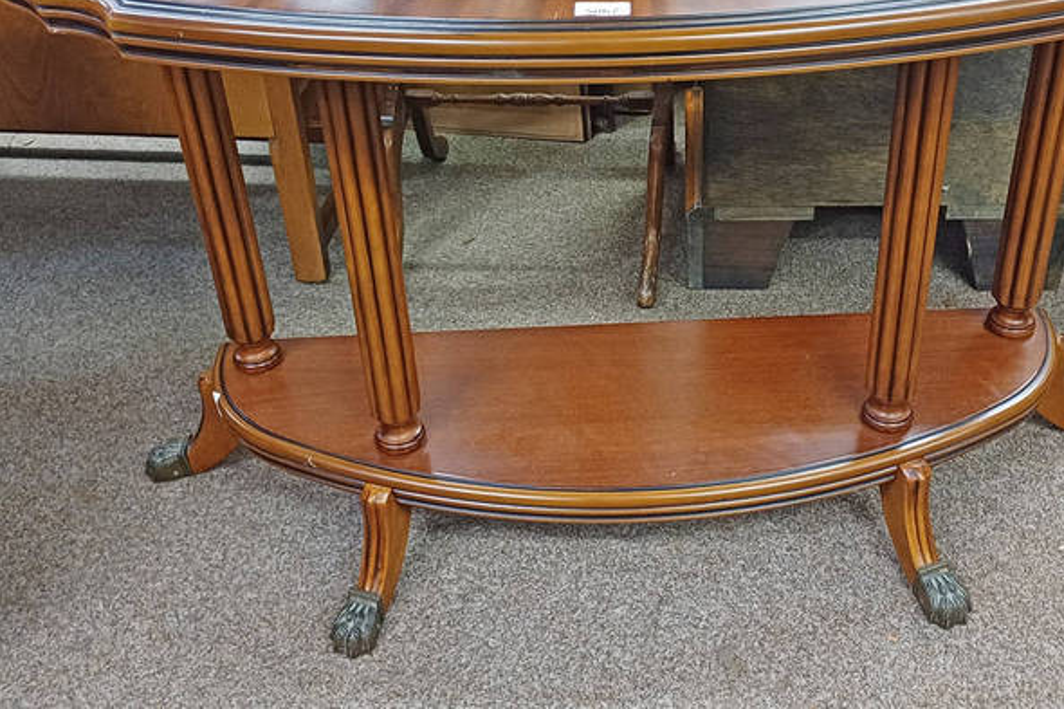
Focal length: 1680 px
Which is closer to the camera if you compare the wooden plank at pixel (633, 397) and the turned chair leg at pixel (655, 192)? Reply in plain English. the wooden plank
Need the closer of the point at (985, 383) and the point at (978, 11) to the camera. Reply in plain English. Pretty sure it's the point at (978, 11).
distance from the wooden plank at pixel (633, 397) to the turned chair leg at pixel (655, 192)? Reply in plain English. ~0.51 meters
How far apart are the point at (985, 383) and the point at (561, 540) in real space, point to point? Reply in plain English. approx 0.50 meters
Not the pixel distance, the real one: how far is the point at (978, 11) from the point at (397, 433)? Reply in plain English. I get 0.76 meters.
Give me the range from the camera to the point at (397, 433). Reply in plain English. Estimated at 1.75 meters.
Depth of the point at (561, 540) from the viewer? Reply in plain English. I'd say 1.85 meters.
